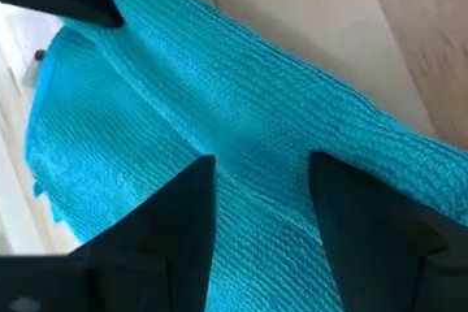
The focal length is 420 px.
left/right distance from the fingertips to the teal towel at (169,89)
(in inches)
1.0 in left.
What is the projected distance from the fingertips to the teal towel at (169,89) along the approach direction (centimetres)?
About 1.7 cm.
